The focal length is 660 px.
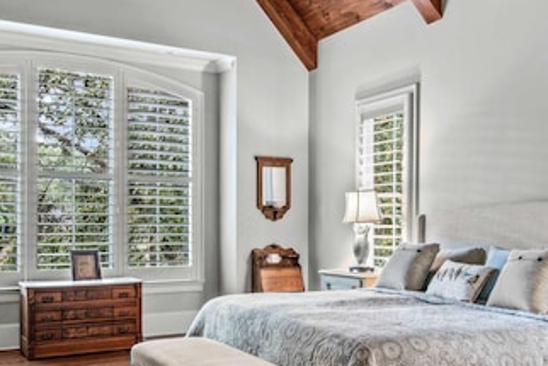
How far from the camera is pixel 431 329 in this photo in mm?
2947

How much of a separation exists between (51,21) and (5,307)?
262 centimetres

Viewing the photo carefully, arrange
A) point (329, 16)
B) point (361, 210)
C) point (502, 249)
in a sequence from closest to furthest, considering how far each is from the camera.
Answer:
point (502, 249)
point (361, 210)
point (329, 16)

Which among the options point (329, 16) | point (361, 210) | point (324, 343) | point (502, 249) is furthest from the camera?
point (329, 16)

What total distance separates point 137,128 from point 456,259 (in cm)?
378

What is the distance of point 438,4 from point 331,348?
11.8 ft

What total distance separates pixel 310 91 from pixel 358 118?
983 mm

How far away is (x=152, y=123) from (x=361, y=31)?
233 cm

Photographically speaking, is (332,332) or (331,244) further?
(331,244)

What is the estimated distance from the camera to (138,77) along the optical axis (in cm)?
689

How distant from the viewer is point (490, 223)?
4680mm

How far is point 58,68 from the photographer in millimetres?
6532

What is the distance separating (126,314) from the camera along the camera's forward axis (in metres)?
6.08

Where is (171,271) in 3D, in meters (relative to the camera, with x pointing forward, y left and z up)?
(6.98, 1.07, -0.94)

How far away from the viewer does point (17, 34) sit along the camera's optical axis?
6.25 meters

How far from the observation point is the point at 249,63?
695 cm

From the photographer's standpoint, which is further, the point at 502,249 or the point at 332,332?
the point at 502,249

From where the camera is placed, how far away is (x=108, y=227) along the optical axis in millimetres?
6679

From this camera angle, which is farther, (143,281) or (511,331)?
(143,281)

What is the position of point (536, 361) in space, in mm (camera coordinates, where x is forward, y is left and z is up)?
(2994, -1241, -842)

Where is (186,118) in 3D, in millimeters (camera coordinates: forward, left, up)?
(7143, 920, 680)

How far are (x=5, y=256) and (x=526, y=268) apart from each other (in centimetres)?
470

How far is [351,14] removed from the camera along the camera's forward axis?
647 centimetres
